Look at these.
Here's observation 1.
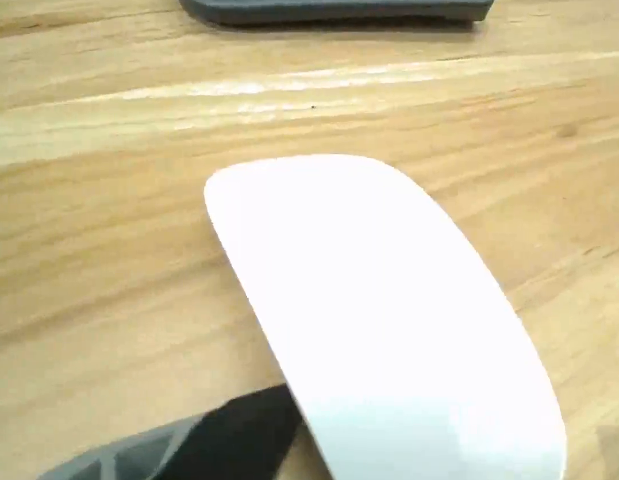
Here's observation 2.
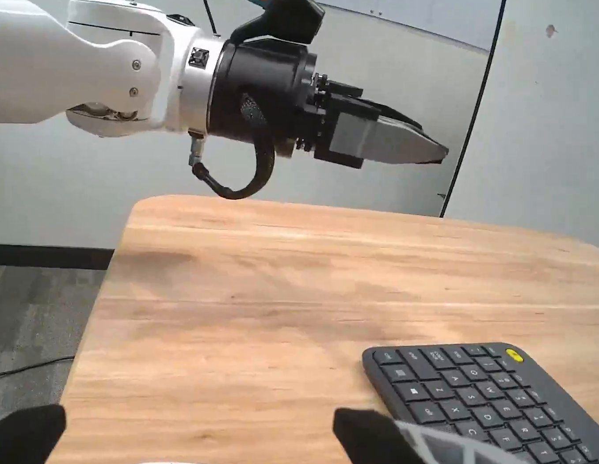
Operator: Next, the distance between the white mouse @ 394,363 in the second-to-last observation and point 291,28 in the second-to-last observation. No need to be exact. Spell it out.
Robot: one hundred forty-six millimetres
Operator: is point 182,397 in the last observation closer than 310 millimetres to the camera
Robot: yes
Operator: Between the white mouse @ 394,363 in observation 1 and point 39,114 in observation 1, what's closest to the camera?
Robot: the white mouse @ 394,363 in observation 1
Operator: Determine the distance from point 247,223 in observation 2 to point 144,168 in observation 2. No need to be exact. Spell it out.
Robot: one thousand three hundred eighty-two millimetres
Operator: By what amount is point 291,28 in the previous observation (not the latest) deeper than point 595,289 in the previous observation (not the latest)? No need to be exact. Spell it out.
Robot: forty-nine millimetres
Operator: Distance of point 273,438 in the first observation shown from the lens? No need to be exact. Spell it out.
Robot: one hundred five millimetres
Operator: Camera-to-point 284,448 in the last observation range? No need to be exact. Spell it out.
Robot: two hundred fifteen millimetres
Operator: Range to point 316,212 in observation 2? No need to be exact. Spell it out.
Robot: six hundred seventy-one millimetres
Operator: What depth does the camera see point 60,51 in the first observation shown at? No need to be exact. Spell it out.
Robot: one hundred seventy-six millimetres
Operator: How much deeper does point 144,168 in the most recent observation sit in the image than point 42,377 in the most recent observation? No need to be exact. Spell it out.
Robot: six hundred fifty-three millimetres
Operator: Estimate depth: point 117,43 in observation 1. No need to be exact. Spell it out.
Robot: one hundred eighty-five millimetres
